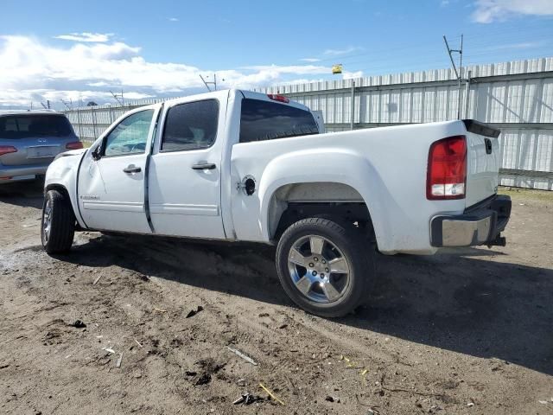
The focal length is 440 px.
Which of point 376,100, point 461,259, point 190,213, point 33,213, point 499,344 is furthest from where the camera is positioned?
point 376,100

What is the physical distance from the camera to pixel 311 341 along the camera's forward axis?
10.6 feet

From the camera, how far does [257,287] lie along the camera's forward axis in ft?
14.2

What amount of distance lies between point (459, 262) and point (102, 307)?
3.79 m

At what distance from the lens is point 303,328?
3430mm

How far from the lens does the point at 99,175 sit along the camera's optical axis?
4980mm

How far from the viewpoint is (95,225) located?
5.20 metres

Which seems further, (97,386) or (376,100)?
(376,100)

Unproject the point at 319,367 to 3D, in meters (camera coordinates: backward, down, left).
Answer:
(-2.88, 1.05, -0.28)

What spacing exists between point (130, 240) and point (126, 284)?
1.70 metres

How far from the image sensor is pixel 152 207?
175 inches

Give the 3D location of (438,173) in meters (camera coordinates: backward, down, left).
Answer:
(-2.96, -0.23, -1.10)

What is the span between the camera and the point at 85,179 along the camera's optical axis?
16.9ft

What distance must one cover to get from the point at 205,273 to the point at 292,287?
1.43m

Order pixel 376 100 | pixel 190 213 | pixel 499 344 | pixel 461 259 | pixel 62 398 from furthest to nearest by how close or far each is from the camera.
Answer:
pixel 376 100 > pixel 461 259 > pixel 190 213 > pixel 499 344 > pixel 62 398

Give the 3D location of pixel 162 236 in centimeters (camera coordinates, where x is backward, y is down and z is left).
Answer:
(-459, 30, 119)

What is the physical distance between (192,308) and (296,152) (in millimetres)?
1661

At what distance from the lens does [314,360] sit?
2.97 meters

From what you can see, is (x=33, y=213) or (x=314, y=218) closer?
(x=314, y=218)

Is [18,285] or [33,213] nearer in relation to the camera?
[18,285]

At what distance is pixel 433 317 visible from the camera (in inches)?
142

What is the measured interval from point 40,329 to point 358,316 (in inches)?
101

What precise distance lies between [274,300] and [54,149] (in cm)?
735
